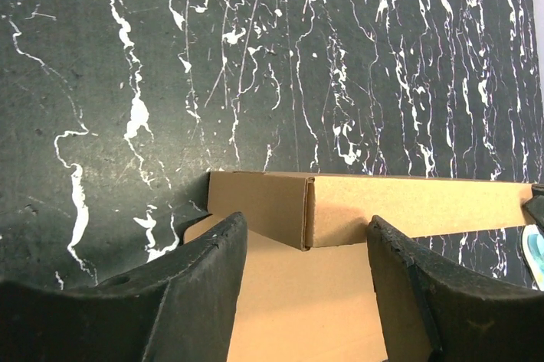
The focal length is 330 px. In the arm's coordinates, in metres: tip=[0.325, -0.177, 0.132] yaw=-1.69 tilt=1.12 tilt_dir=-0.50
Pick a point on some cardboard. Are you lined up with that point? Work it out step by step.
Cardboard: pixel (308, 209)
Spot straight below the gripper: (305, 220)
Gap right in the picture ≈ -0.006 m
Gap up in the picture ≈ 0.004 m
Picture right, in the arm's axes = (cos(yaw), sin(yaw)) = (cos(-1.69), sin(-1.69)) = (-0.119, -0.993)
Picture up, in the arm's axes = (-sin(yaw), cos(yaw)) = (0.993, -0.119)
Move = gap right × picture right + gap up × picture up = -0.006 × (-0.119, -0.993) + 0.004 × (0.993, -0.119) = (0.005, 0.005) m
New position = tip + move = (0.325, -0.177) + (0.005, 0.005) = (0.330, -0.172) m
Length of the move = √(0.005² + 0.005²) = 0.007 m
Lined up (within 0.02 m)? 0.007 < 0.02, so yes
